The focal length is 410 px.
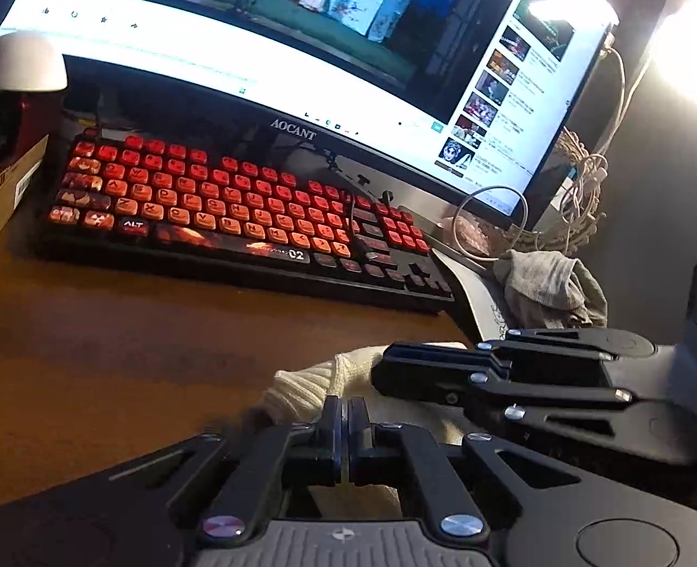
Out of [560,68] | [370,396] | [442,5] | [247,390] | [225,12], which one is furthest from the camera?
[560,68]

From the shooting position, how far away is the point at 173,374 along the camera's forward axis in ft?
0.605

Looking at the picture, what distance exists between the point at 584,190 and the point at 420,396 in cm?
46.5

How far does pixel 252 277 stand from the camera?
0.908ft

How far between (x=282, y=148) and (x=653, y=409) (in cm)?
40.1

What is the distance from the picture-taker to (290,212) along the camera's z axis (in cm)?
32.9

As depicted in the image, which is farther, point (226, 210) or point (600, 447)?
point (226, 210)

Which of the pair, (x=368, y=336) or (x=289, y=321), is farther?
(x=368, y=336)

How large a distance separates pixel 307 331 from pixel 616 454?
8.07 inches

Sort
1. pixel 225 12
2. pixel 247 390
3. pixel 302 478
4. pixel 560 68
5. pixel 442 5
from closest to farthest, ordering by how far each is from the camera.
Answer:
pixel 302 478, pixel 247 390, pixel 225 12, pixel 442 5, pixel 560 68

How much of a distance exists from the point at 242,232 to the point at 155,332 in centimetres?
10.7

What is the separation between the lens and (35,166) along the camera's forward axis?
235 millimetres

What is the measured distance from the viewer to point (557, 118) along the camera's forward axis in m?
0.430

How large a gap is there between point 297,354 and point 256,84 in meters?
0.223

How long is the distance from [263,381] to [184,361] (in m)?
0.044

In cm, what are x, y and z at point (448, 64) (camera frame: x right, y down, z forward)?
(9.8, -21.8, 35.0)

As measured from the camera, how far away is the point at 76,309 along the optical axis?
183 mm

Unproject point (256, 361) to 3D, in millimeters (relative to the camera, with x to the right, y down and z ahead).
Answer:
(-52, 44, 222)

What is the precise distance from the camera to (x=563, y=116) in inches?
16.99

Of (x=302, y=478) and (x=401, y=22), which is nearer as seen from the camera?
(x=302, y=478)

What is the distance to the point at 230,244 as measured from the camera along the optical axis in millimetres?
264

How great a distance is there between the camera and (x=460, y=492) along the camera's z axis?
0.221ft

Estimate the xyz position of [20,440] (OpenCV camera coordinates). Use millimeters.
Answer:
(-130, 59, 111)
